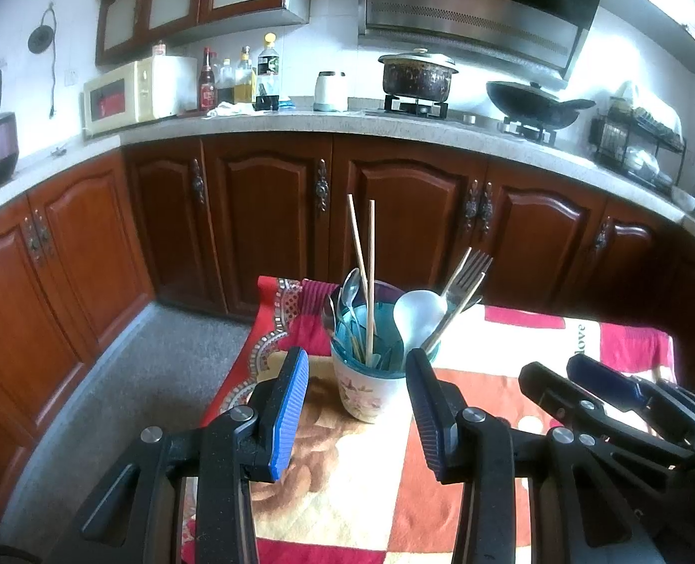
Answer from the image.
How far back from the lens is the white spoon at pixel <417, 311>? No need to be exact. Tell me briefly.
Answer: The range from the camera to the white spoon at pixel <417, 311> is 32 cm.
How far back from the lens is point <306, 436>? No need to be exact. Tell me briefly.
Answer: The range from the camera to point <306, 436> is 33 cm.
How far back from the lens is the utensil cup at pixel <370, 385>? No need to be exact. Tell me briefly.
Answer: The range from the camera to the utensil cup at pixel <370, 385> is 29 cm.
